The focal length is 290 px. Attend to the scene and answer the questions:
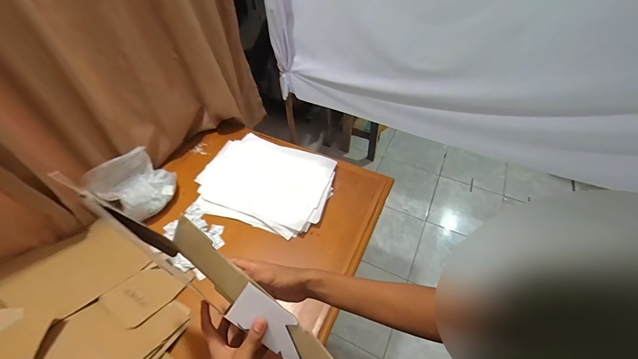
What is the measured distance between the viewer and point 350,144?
6.936ft

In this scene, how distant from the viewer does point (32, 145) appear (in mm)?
687

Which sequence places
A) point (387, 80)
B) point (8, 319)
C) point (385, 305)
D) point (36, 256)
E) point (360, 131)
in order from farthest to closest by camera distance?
1. point (360, 131)
2. point (387, 80)
3. point (36, 256)
4. point (8, 319)
5. point (385, 305)

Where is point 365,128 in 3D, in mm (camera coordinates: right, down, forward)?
(314, -340, 1951)

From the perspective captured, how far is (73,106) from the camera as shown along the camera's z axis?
734mm

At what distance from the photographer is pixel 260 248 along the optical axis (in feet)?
2.828

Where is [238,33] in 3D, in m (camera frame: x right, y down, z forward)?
(-0.303, -0.547, 1.091)

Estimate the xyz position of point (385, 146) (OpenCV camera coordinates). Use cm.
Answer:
(47.9, -23.6, 209.9)

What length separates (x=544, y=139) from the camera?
1.040 meters

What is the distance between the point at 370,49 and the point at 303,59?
309 mm

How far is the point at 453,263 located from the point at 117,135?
1.737 metres

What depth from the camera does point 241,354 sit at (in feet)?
1.262

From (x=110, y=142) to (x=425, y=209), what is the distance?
5.357ft

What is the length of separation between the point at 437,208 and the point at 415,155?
0.428m

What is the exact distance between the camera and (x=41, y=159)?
71.6cm

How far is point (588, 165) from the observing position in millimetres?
1068

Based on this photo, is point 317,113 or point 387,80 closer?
point 387,80

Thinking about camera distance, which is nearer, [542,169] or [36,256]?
[36,256]

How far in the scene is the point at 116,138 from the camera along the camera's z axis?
888 millimetres

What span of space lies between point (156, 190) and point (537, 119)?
1311 mm

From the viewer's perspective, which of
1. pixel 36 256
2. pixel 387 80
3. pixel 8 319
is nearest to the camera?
pixel 8 319

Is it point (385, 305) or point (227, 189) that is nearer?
point (385, 305)

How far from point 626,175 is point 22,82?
181.4 cm
